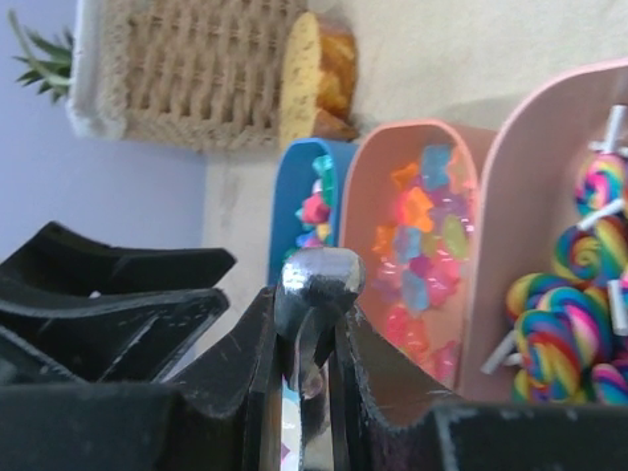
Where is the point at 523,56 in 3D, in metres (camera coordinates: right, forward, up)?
(0.089, 0.221, 0.076)

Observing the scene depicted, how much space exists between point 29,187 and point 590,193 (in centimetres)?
73.2

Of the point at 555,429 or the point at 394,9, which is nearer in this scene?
the point at 555,429

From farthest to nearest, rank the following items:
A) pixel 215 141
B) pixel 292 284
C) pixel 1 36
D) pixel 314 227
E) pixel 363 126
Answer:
pixel 1 36, pixel 215 141, pixel 314 227, pixel 363 126, pixel 292 284

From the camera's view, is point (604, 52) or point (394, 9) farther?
point (394, 9)

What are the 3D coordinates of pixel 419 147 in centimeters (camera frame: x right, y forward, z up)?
(5.1, 25.3, 4.2)

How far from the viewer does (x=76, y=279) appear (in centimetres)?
31.8

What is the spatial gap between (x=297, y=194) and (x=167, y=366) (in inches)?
6.12

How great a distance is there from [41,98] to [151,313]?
1.890 feet

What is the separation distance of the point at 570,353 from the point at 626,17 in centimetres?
11.9

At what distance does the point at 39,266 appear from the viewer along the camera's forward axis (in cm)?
30.5

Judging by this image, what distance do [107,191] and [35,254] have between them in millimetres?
473

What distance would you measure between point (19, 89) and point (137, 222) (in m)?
0.237

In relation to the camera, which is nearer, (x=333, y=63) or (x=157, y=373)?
(x=157, y=373)

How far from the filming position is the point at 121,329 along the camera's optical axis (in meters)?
0.267

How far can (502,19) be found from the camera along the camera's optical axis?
23.3 cm

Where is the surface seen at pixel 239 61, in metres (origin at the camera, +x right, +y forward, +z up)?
(-0.062, 0.428, 0.143)

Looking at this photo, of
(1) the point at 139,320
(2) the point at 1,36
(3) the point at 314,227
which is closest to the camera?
(1) the point at 139,320

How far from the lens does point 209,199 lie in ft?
2.483

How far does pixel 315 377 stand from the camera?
0.127m

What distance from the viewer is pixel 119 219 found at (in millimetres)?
766

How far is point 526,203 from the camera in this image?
185 mm

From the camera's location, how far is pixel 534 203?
0.186m
